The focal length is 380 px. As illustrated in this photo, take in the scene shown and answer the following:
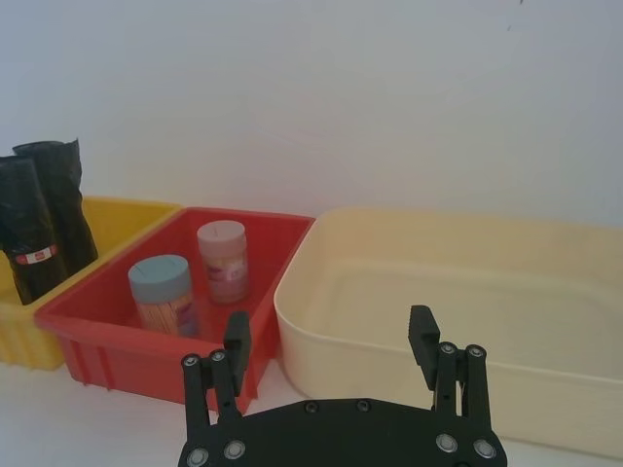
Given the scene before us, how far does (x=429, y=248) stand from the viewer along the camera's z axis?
0.46 metres

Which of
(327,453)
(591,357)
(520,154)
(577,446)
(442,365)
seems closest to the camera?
(327,453)

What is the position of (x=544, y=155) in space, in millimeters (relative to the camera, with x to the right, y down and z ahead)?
(267, -91, 438)

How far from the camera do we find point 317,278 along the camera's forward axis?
0.44m

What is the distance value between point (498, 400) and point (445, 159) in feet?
0.97

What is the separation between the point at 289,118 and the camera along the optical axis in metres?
0.49

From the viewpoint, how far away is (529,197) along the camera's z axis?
0.46 m

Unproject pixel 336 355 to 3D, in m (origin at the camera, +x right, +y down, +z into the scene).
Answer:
(0.016, 0.085, 0.265)

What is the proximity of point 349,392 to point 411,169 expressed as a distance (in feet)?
0.99

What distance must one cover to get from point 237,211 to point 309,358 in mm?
256

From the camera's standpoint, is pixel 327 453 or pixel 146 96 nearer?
pixel 327 453

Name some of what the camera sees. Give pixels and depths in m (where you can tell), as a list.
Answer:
- cream tub (458,282): 0.448 m
- red-and-white label band (38,255)

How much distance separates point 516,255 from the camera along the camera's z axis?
1.449 feet

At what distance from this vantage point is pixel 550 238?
0.43 m

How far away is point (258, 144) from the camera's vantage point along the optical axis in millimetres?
520

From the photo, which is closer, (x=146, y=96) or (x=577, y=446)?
(x=577, y=446)

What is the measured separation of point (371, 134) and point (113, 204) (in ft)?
1.18

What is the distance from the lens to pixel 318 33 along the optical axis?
444 mm
